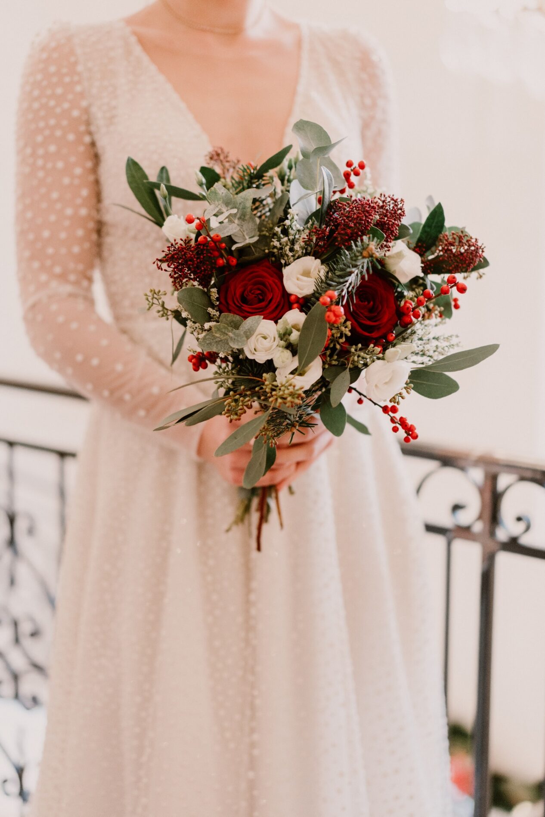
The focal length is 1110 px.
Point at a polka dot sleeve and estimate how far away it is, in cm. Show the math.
Location: (75, 251)
Edges: (32, 48), (160, 440)
Size in the image = sqrt((160 - 32)**2 + (440 - 48)**2) = 412 px
Actual size ~ 45.9 cm
Depth = focal length * actual size / size in the image = 1110 * 45.9 / 412 = 123.7 cm
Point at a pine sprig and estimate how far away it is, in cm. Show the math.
Location: (345, 271)
Edges: (311, 306), (368, 242)
Size in the image = sqrt((368 - 311)**2 + (306 - 242)**2) = 86 px
Actual size ~ 7.6 cm
Depth = focal length * actual size / size in the image = 1110 * 7.6 / 86 = 98.1 cm
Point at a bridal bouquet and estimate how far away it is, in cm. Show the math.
Location: (306, 293)
Edges: (127, 176), (456, 385)
Size in the image = sqrt((456 - 127)**2 + (385 - 176)**2) = 390 px
Actual size ~ 35.9 cm
Depth = focal length * actual size / size in the image = 1110 * 35.9 / 390 = 102.2 cm
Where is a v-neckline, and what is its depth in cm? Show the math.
Location: (187, 109)
Edges: (135, 53), (301, 94)
Size in the image = sqrt((301 - 135)**2 + (94 - 53)**2) = 171 px
Actual size ~ 19.7 cm
Depth = focal length * actual size / size in the image = 1110 * 19.7 / 171 = 127.9 cm
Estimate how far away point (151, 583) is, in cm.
128.0
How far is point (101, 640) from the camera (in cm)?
130.0
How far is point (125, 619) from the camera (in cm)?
128.2
